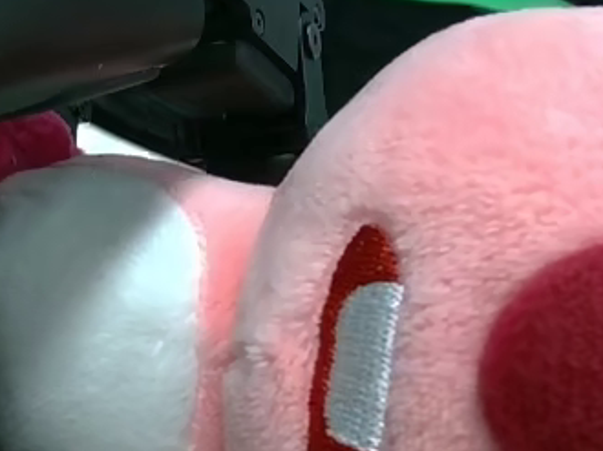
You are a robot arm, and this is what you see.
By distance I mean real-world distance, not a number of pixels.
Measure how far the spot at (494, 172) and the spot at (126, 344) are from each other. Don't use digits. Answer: two inches
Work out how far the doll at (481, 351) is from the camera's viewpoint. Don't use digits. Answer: three inches
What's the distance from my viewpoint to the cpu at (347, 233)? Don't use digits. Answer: not in the image
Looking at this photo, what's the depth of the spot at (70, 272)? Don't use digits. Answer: four inches
